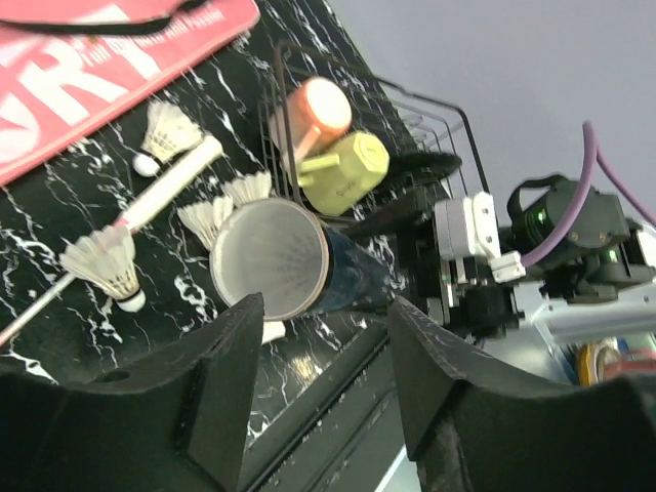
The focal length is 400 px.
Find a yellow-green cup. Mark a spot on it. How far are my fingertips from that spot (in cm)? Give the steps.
Where the fingertips would meet: pixel (324, 301), depth ≈ 14.9 cm
Yellow-green cup: pixel (343, 169), depth ≈ 51.5 cm
Forward = object depth − fingertip depth = 51.5 − 14.9 = 36.6 cm
Right of the fingertips ≈ 2.0 cm
Down from the fingertips ≈ -12.2 cm
Distance = √(forward² + right² + down²) = √(36.6² + 2.0² + (-12.2)²) = 38.6 cm
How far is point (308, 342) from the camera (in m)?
0.530
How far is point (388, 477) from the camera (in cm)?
53.4
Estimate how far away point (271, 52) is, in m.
0.662
